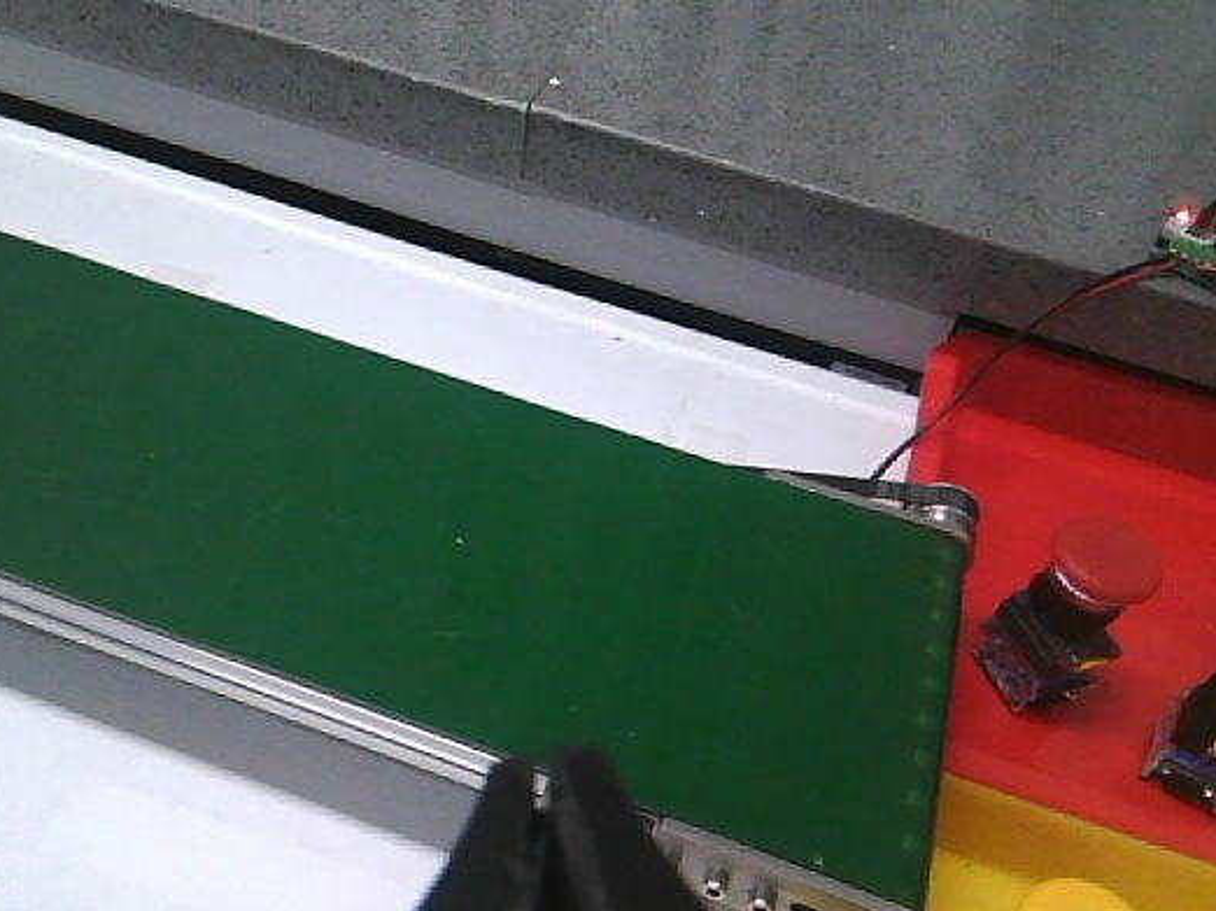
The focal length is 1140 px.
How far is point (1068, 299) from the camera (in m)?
0.499
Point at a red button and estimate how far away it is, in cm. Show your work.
Position in the image: (1107, 560)
Edge pixels: (1054, 561), (1161, 561)
Size in the image = 1161 - 1054 = 107 px
Physical size ~ 3.8 cm
Distance from the camera = focal length * physical size / size in the image = 1140 * 3.8 / 107 = 40.5 cm
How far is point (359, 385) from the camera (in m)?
0.434
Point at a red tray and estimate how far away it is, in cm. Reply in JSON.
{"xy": [1061, 436], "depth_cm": 55.7}
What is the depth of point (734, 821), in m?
0.329
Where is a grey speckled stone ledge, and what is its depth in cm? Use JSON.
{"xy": [967, 157], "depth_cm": 54.2}
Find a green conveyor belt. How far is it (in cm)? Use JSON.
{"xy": [495, 569], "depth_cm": 38.2}
